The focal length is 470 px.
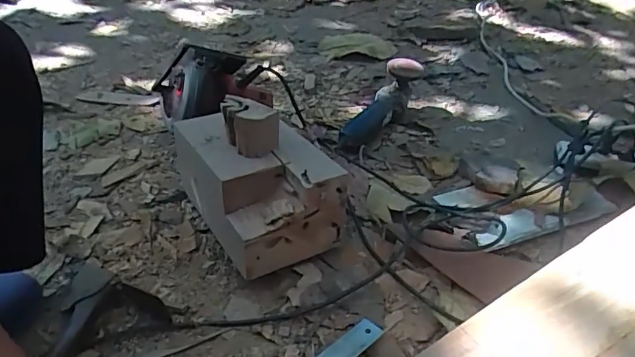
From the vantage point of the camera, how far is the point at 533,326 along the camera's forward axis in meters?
0.315

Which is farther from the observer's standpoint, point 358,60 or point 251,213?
point 358,60

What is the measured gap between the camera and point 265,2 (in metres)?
1.726

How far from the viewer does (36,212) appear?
516 mm

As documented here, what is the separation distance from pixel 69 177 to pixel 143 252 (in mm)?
257

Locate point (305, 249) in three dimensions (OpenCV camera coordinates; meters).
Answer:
(-0.018, 0.107, 0.706)

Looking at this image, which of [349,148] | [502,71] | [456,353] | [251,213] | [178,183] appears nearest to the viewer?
[456,353]

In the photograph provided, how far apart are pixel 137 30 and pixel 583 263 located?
1448mm

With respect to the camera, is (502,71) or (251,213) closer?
(251,213)

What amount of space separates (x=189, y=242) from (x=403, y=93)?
593mm

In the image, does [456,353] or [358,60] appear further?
[358,60]

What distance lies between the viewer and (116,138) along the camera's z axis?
0.972 meters

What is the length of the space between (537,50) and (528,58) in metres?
0.096

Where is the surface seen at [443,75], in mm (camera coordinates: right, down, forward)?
(343, -282, 1283)

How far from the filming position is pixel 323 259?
74.1 cm

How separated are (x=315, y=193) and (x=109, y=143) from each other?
52.4 centimetres

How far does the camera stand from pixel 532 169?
0.992m

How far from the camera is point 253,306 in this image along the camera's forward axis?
0.674 m

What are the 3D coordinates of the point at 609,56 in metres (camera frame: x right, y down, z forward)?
(0.908, -0.379, 1.469)

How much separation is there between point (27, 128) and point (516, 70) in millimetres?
1232

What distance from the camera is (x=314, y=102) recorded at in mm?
1147

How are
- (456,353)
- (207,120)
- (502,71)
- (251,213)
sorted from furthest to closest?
(502,71), (207,120), (251,213), (456,353)

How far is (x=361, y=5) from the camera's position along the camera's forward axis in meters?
1.724
